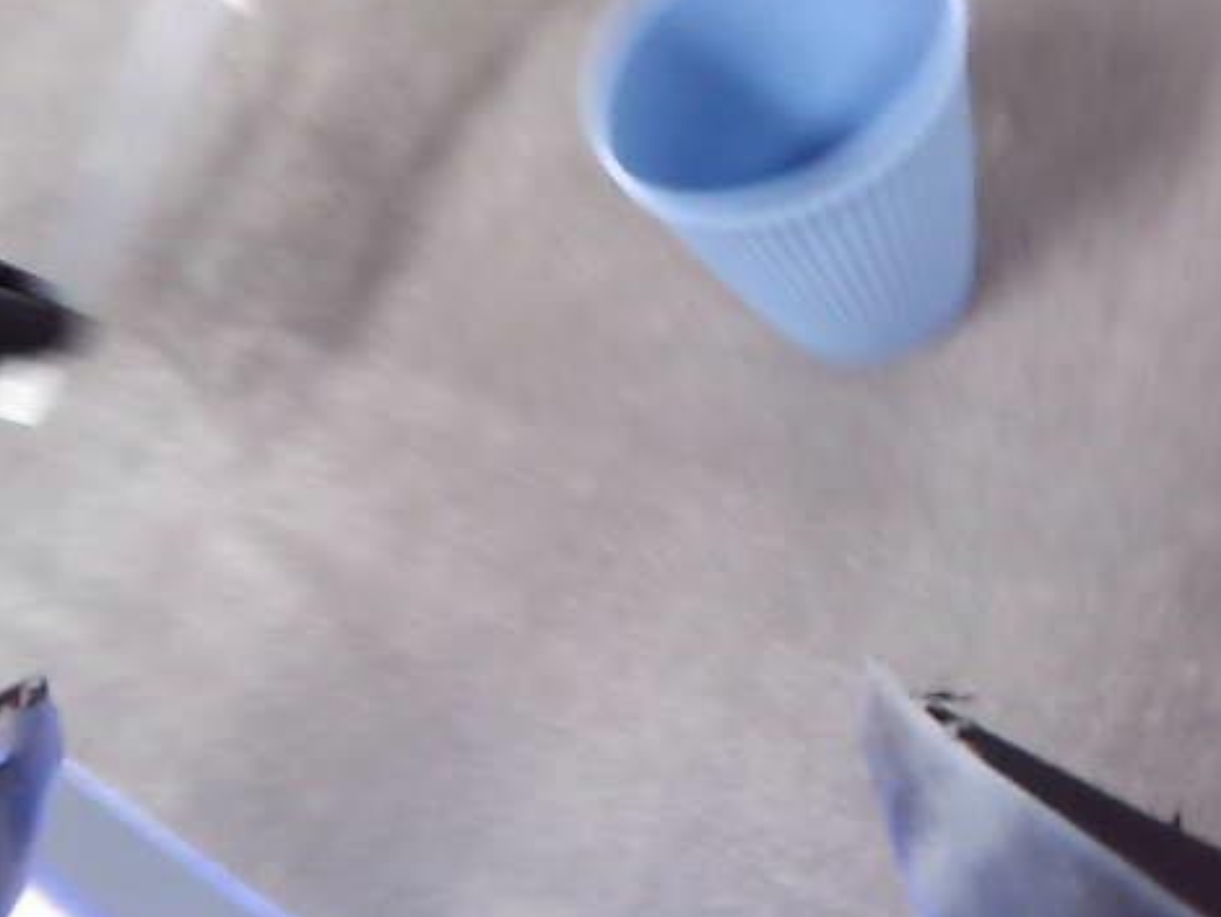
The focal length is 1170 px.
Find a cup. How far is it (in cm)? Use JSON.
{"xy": [772, 97], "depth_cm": 30.5}
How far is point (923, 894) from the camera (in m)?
0.120
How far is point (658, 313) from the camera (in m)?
0.374
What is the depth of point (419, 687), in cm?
37.3
